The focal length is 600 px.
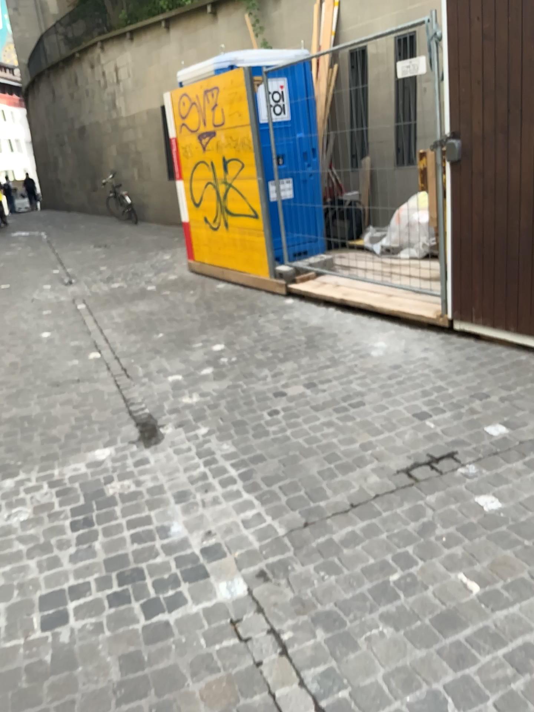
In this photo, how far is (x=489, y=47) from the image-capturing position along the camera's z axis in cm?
346

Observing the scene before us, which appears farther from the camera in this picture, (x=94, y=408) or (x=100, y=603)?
(x=94, y=408)

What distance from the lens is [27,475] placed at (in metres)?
3.00

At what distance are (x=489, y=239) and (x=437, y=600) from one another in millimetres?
2523

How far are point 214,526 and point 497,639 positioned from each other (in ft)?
3.79

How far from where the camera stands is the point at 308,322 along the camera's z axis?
4.90m

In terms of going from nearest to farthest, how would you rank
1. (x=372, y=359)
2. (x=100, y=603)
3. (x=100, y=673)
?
1. (x=100, y=673)
2. (x=100, y=603)
3. (x=372, y=359)

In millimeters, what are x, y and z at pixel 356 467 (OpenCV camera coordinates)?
(421, 555, 2787)

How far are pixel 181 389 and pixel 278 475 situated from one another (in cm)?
132

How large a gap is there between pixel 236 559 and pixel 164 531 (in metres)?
0.37

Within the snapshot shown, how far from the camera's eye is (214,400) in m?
3.70

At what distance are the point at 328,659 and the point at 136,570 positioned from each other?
32.6 inches

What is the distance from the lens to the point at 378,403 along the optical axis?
3.38m

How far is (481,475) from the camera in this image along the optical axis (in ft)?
8.46

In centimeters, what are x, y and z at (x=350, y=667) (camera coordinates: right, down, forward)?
(25, 95, 177)

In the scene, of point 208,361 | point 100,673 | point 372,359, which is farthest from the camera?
point 208,361

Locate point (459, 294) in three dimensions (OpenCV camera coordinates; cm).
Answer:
(135, -37, 416)

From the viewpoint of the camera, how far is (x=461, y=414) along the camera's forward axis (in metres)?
3.12

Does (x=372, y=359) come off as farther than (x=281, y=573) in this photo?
Yes

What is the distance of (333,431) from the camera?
10.3 feet

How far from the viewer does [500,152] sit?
3557 mm

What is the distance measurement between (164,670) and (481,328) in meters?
3.12
